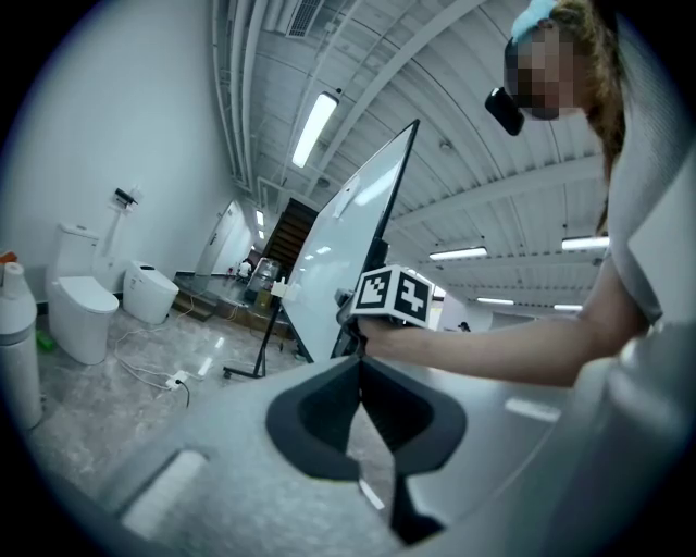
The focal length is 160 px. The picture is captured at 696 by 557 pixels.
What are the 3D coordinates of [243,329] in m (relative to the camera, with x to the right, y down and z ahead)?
(-1.843, 0.888, 2.299)

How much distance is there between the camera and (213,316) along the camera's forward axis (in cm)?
216.6

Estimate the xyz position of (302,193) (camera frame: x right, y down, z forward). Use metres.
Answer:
(-1.102, -1.709, 3.119)

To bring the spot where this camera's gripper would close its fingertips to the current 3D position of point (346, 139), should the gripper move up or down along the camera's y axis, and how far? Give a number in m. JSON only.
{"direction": "up", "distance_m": 1.738}

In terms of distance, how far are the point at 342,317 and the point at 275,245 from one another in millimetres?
4267

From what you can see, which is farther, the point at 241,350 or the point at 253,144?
the point at 253,144

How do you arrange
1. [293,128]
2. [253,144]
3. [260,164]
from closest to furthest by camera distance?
[293,128] < [253,144] < [260,164]

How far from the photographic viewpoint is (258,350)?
1.869 metres

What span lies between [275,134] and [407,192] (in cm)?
213.5

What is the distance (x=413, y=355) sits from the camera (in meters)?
0.145

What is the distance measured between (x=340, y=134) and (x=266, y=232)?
3797 mm

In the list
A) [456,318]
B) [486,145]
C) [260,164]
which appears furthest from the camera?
[456,318]

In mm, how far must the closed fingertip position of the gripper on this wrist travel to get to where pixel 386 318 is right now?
85

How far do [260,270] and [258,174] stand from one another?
2086mm

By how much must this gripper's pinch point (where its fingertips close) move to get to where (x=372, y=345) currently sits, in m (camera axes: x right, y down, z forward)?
(0.012, 0.032, 0.079)

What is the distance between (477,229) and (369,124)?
2263mm

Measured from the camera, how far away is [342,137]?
156.5 centimetres

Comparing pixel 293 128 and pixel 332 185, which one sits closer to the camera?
pixel 293 128

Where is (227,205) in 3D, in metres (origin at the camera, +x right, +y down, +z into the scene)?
(-2.889, -1.581, 2.980)

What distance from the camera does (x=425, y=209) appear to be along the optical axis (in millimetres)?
2356

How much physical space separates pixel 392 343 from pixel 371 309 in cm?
4.5

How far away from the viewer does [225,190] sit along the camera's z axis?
8.541 feet

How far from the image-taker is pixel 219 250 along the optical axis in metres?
3.557

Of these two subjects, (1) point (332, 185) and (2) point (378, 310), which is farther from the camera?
(1) point (332, 185)

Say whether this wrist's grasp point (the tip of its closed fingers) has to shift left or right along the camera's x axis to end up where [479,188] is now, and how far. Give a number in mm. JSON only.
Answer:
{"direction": "right", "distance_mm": 1518}

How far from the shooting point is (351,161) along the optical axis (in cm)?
203.4

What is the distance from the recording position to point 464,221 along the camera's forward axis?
2298 millimetres
